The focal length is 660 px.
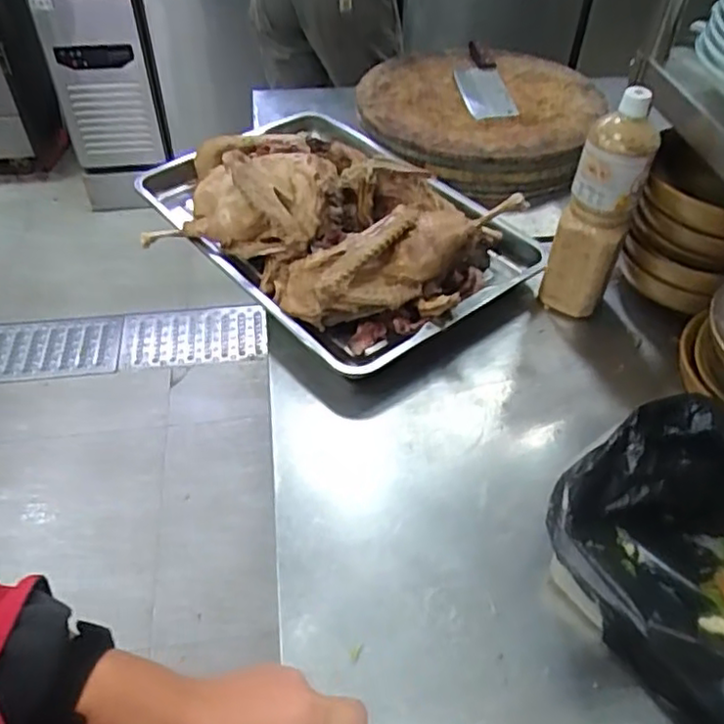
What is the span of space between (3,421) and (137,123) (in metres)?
1.144

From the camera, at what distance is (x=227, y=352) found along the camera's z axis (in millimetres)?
2110

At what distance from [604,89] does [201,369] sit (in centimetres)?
135.6

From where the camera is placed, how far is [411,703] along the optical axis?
600 mm

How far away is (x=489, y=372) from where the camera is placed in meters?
0.882

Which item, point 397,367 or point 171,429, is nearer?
point 397,367

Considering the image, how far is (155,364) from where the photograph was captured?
203.1 centimetres

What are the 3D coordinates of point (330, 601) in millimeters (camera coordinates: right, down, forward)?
(-32, 237, 654)

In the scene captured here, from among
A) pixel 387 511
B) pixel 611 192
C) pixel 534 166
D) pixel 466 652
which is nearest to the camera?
pixel 466 652

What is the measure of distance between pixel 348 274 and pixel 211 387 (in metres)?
1.210

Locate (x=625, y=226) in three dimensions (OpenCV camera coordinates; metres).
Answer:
(0.345, -0.177, 0.862)

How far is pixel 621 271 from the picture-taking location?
3.347 ft

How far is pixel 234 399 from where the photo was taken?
76.57 inches

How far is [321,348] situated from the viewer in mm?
843

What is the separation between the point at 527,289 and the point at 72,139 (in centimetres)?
203.3

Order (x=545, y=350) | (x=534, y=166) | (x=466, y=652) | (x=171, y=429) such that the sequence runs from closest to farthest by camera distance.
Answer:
(x=466, y=652)
(x=545, y=350)
(x=534, y=166)
(x=171, y=429)

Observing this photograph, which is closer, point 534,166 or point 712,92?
point 712,92

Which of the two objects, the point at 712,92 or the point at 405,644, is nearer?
the point at 405,644

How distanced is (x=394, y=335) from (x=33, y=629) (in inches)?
23.80

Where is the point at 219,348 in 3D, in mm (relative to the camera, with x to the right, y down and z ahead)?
(-457, -42, 2115)

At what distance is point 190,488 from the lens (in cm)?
171.1

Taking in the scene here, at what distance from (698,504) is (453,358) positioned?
347 millimetres

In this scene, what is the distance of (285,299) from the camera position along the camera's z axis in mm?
878
